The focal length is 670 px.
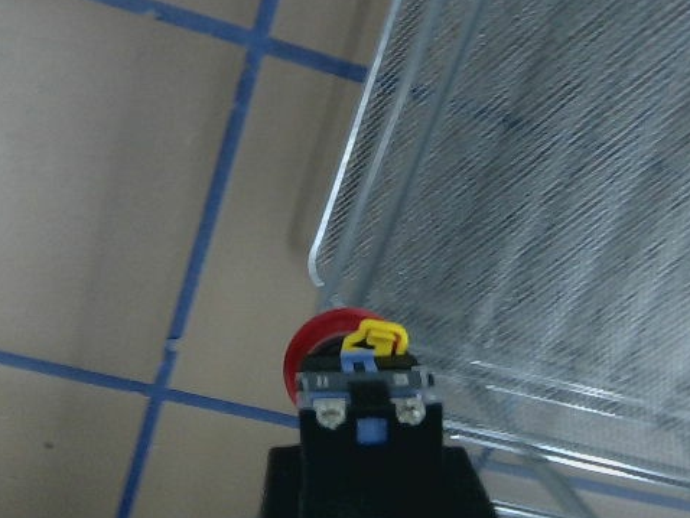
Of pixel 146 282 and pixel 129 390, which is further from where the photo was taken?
pixel 129 390

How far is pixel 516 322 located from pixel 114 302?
25.5 centimetres

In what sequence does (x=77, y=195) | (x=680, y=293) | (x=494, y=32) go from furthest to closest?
(x=680, y=293) → (x=77, y=195) → (x=494, y=32)

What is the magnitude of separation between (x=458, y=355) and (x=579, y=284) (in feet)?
0.282

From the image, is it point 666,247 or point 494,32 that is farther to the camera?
point 666,247

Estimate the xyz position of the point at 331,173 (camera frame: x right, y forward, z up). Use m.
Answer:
(-0.008, 0.409, 0.052)

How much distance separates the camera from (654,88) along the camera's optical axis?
379 mm

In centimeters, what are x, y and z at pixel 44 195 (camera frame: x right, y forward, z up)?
(-18.1, 39.7, 3.8)

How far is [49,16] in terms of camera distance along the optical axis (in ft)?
1.182

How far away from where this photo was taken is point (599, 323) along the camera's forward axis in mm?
432

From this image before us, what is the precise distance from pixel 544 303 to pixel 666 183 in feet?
0.325

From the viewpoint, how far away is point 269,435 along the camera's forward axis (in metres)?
0.476

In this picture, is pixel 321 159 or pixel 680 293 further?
pixel 680 293

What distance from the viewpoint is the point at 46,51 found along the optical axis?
0.367 meters

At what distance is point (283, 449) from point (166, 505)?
14.99 inches

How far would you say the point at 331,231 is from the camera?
1.343ft

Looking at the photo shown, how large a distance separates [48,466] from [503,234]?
1.149 ft

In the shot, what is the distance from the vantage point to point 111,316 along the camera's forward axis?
431 millimetres

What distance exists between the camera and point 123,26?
36.6 centimetres

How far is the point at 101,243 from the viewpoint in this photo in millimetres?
412

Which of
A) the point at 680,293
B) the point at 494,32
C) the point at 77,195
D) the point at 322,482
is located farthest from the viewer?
the point at 680,293

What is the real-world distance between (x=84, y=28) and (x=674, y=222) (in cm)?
36.3

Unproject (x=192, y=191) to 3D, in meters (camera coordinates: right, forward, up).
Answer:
(-0.093, 0.405, 0.041)
